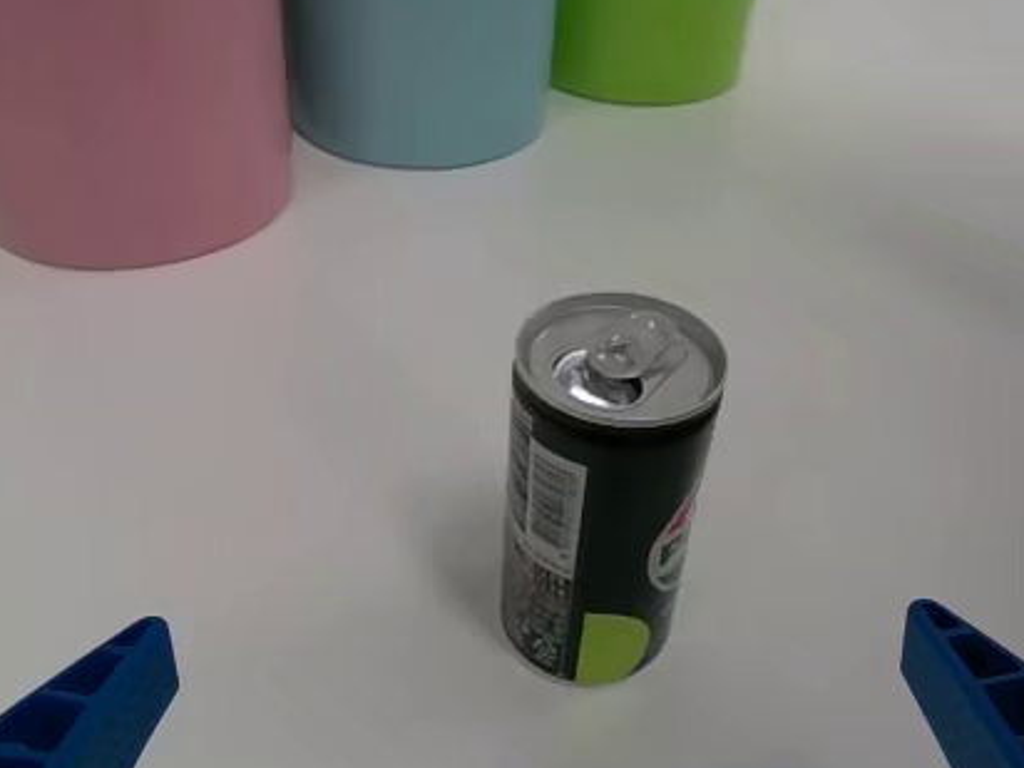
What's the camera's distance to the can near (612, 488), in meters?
Estimated at 0.234 meters.
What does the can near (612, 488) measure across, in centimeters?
It's about 4.8 centimeters across.
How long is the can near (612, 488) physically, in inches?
Probably 4.5 inches.
